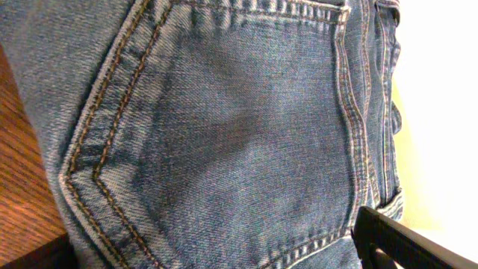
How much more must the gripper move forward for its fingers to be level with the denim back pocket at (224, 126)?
Estimated 19 mm.
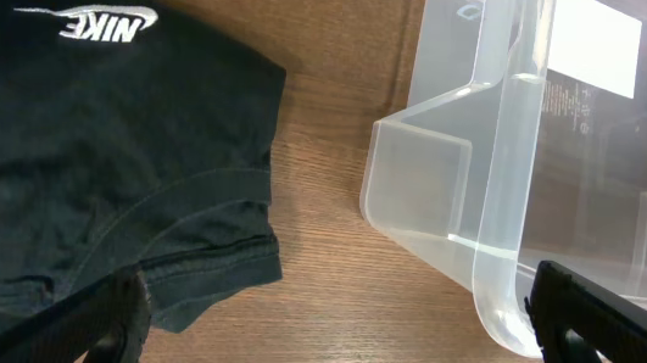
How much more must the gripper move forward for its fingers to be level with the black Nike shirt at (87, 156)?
Estimated 76 mm.
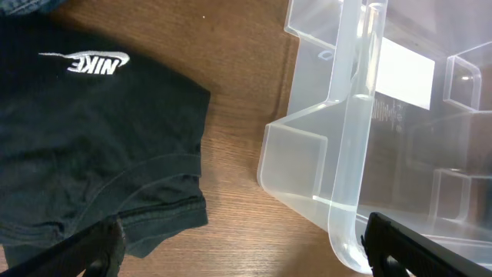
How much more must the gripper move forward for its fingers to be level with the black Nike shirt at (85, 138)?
Estimated 78 mm.
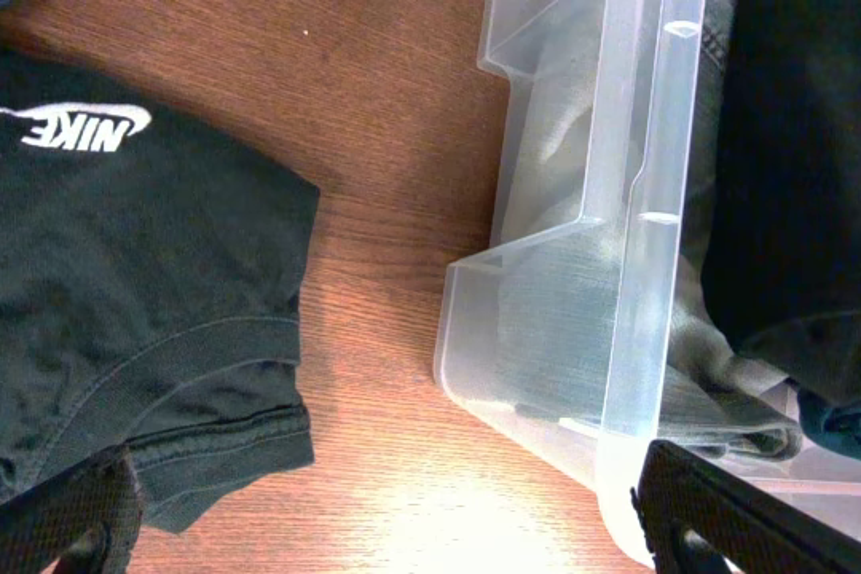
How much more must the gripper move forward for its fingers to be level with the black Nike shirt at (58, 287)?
Estimated 82 mm.
